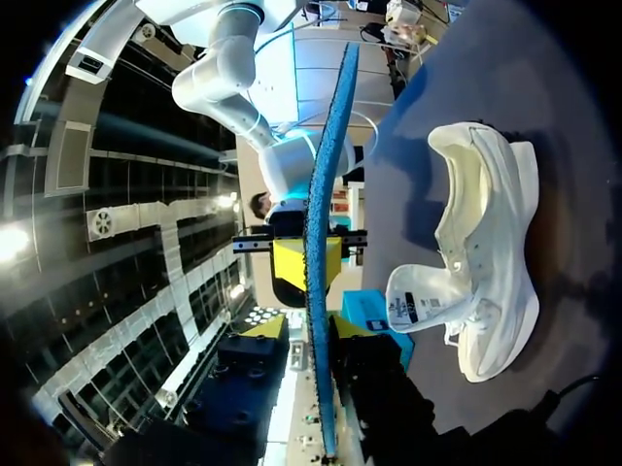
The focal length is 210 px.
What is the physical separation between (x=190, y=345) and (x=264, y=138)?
598.0 centimetres

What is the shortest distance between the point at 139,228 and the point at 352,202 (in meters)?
4.20

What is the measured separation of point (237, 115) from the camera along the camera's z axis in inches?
17.17

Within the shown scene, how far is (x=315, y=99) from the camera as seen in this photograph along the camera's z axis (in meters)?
1.90

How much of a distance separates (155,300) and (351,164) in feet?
16.31

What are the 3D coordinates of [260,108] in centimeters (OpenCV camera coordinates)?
(-46.3, -123.6, 164.1)

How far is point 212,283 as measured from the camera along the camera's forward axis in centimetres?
573.3

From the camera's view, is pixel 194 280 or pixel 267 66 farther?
pixel 194 280

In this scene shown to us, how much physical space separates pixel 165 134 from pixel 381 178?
462.7 centimetres

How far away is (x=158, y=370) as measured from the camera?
10.155ft

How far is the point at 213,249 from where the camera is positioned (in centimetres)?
583.2

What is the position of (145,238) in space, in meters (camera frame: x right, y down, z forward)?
(-3.570, 0.012, 3.424)

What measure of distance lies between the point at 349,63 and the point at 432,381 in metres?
0.47

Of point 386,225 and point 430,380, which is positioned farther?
point 386,225

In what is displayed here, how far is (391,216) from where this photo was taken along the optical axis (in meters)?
0.62

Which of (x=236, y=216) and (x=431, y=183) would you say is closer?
(x=431, y=183)

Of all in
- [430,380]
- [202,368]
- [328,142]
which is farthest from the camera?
[202,368]

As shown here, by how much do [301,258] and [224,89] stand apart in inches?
15.67

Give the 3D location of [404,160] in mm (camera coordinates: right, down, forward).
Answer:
(255, -207, 482)

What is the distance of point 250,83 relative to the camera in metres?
0.33

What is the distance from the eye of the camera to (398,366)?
2.57 inches

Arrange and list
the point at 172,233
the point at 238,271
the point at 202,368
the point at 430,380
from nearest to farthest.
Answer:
the point at 430,380 < the point at 172,233 < the point at 202,368 < the point at 238,271

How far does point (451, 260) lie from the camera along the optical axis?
0.17 metres
